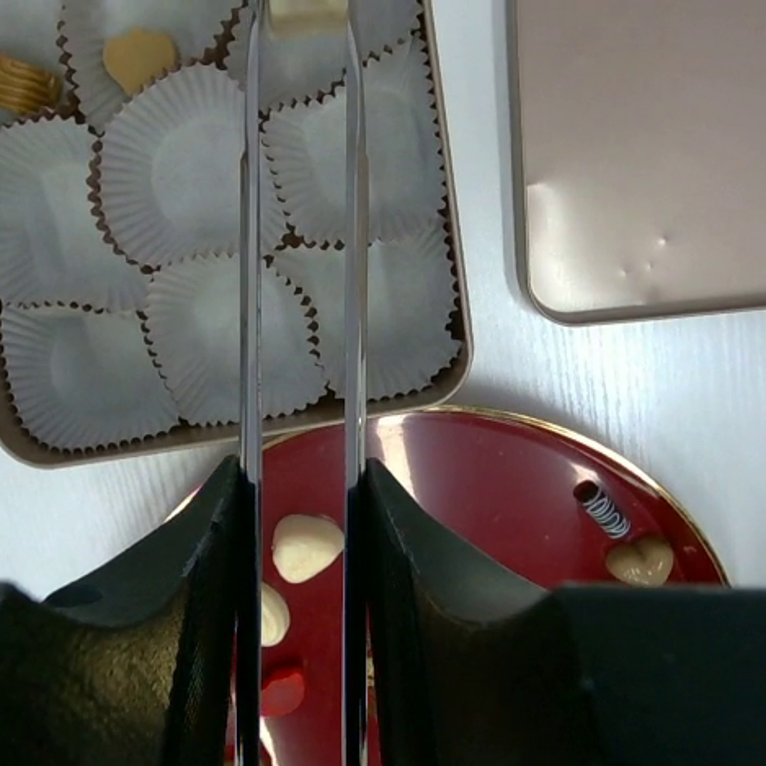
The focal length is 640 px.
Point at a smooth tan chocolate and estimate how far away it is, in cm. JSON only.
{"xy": [139, 57], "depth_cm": 23.5}
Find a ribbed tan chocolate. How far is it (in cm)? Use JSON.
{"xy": [17, 79], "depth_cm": 23.5}
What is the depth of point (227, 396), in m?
0.28
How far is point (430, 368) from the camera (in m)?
0.26
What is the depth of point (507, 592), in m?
0.07
